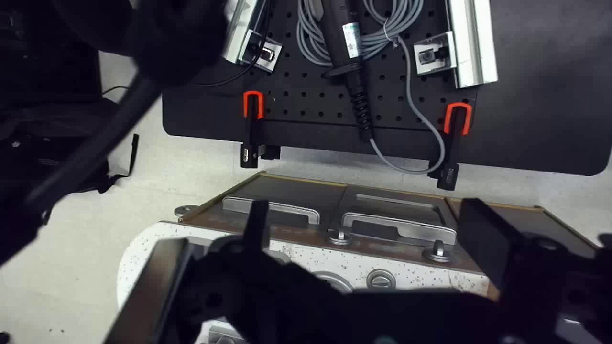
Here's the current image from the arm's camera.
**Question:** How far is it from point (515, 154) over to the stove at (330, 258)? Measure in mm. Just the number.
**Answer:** 372

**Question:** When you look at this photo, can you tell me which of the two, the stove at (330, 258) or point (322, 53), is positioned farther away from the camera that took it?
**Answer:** stove at (330, 258)

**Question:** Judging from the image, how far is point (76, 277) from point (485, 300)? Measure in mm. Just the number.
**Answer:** 2104

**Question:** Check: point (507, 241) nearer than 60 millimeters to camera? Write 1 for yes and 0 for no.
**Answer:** 0

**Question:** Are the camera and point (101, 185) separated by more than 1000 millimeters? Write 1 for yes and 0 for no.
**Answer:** 1

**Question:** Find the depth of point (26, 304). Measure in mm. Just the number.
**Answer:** 1873

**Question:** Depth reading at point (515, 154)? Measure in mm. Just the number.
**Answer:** 461

